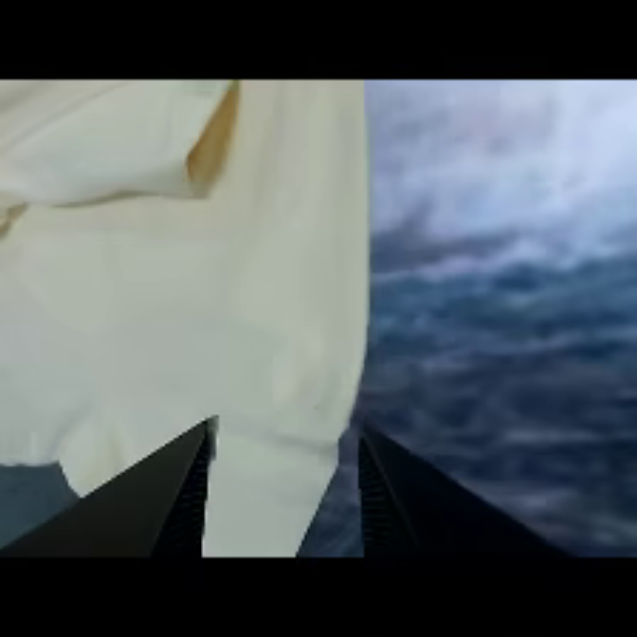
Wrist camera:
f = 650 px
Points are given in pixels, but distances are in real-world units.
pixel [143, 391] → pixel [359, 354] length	14.1cm
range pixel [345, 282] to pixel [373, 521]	14.7cm
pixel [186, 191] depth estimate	31.6cm
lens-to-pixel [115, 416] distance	38.6cm
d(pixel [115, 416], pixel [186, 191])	14.5cm
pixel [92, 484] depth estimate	40.4cm
